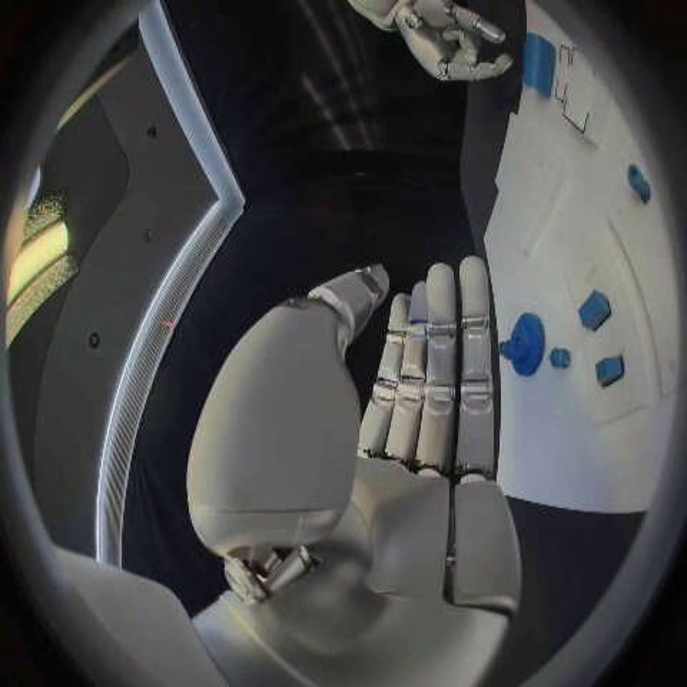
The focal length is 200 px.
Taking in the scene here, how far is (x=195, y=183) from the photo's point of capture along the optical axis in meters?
1.11

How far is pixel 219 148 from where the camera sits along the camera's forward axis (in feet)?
3.62

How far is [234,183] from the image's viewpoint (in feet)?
4.41

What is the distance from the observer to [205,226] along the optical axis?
1306mm

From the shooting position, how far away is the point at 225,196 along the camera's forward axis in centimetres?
134.8

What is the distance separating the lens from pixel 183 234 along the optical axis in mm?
1206

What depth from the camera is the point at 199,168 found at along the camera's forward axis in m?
1.07
